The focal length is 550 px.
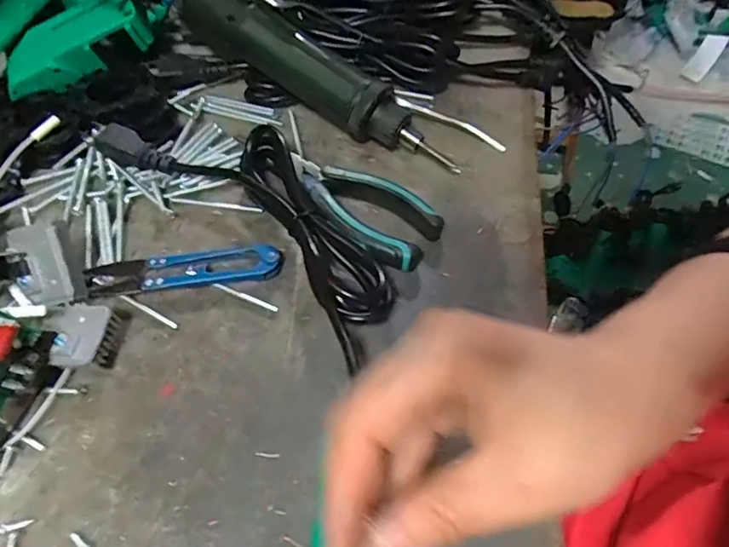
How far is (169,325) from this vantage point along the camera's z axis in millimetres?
311

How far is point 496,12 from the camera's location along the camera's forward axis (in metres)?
0.466

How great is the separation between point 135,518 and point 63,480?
0.043 m

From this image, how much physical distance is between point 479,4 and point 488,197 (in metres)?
0.208

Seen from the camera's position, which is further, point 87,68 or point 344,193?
point 87,68

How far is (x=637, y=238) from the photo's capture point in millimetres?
1089

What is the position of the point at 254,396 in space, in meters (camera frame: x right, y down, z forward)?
(-0.058, 0.065, 0.289)

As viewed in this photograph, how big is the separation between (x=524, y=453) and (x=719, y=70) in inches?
75.95

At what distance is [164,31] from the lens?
46.4cm

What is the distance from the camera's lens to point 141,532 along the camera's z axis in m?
0.250

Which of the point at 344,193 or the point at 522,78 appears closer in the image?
the point at 344,193

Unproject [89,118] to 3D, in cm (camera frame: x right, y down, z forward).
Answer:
(-19.1, -10.8, 38.0)

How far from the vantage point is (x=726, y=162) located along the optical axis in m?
1.472

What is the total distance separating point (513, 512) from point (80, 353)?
22.5cm

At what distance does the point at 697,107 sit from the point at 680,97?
61mm

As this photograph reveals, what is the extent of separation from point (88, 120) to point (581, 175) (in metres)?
1.284

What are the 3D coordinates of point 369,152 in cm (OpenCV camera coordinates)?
(0.3, -8.6, 38.8)

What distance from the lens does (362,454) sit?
0.161 m

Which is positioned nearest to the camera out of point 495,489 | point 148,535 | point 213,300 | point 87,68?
point 495,489

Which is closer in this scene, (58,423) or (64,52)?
(58,423)

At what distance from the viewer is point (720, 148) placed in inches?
58.93

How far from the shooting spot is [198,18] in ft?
1.345

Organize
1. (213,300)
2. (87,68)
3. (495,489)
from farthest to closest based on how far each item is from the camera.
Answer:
(87,68) → (213,300) → (495,489)
